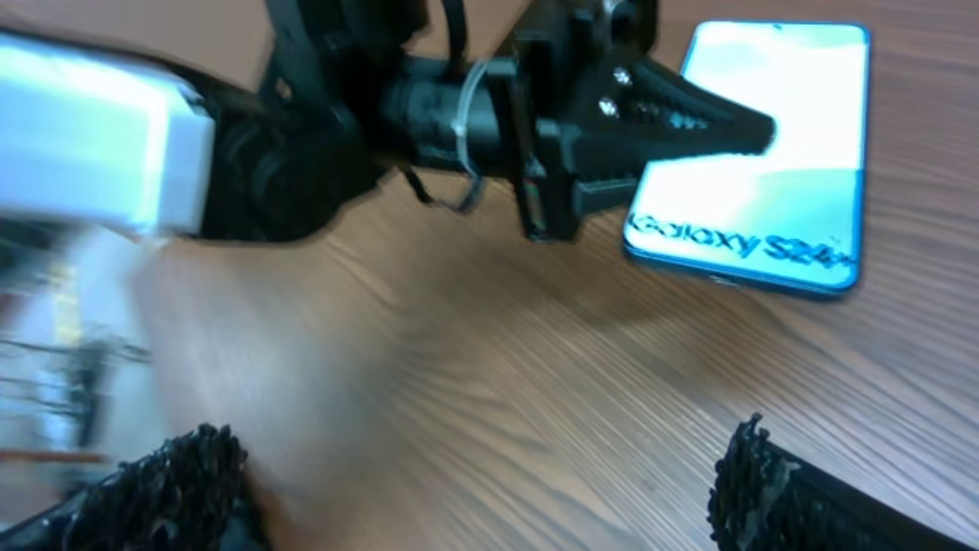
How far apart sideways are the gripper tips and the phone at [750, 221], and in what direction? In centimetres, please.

9.1 to the right

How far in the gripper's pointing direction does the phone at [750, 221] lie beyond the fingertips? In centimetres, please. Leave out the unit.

9.1

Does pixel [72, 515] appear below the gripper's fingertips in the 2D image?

yes

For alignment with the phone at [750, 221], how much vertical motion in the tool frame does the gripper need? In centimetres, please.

1.7 up

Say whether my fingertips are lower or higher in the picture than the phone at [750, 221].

lower

